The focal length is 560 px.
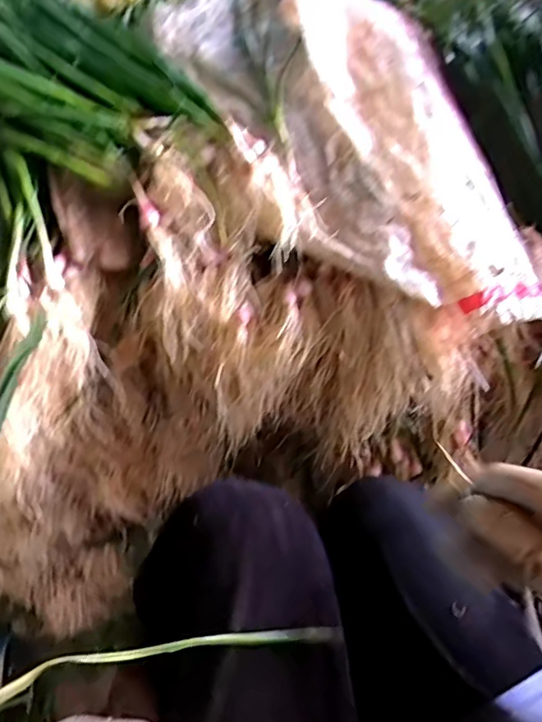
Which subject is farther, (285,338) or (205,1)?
(205,1)

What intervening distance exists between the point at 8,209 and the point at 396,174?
33.7cm

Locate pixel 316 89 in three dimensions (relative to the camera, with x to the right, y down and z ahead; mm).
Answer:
(44, -263, 545)

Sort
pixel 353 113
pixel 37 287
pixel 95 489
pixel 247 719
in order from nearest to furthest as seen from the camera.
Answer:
pixel 247 719 < pixel 37 287 < pixel 353 113 < pixel 95 489

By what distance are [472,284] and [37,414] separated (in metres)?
0.38

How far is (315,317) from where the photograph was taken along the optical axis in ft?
1.60

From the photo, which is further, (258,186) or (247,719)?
(258,186)

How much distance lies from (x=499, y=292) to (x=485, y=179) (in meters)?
0.13

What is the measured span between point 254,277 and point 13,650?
1.918ft

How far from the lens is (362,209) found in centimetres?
49.2

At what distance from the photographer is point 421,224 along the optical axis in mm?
479

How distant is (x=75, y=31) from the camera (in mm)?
540

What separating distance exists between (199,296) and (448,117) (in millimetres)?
302

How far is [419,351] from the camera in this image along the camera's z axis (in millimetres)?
469

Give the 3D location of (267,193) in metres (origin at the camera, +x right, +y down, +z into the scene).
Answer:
(-0.003, -0.145, 0.485)

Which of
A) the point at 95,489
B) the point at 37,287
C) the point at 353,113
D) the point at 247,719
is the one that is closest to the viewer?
the point at 247,719

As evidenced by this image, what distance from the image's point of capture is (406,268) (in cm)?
46.9

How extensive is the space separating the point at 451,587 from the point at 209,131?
427 millimetres

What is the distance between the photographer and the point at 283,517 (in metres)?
0.38

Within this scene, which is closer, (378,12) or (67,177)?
(67,177)

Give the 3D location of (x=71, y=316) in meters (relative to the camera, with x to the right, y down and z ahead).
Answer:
(-0.164, -0.036, 0.459)

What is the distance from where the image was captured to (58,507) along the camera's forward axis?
612 millimetres

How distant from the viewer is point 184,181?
0.48 metres
